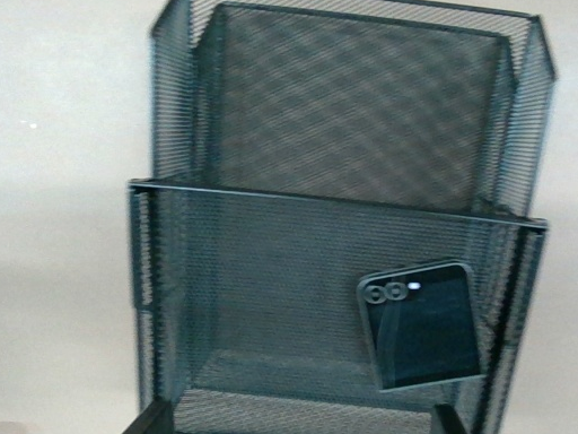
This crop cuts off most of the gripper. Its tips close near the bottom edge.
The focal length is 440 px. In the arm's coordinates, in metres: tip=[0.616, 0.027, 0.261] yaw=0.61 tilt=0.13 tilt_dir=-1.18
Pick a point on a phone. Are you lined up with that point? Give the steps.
Phone: at (417, 310)
Where the gripper would land: (329, 253)
Gap right in the image ~ 0.061 m
Gap up in the image ~ -0.005 m
Image right, in the arm's axes = (cos(yaw), sin(yaw)) = (cos(0.61), sin(0.61)) = (0.820, 0.573)
Image up, in the arm's axes = (-sin(yaw), cos(yaw)) = (-0.573, 0.820)
Move = gap right * image right + gap up * image up = 0.061 * (0.820, 0.573) + (-0.005) * (-0.573, 0.820) = (0.053, 0.031) m
New position = tip + move = (0.616, 0.027) + (0.053, 0.031) = (0.669, 0.058) m
Distance to move = sqrt(0.053**2 + 0.031**2) = 0.061 m
Lined up (within 0.02 m)? 0.061 >= 0.02, so no
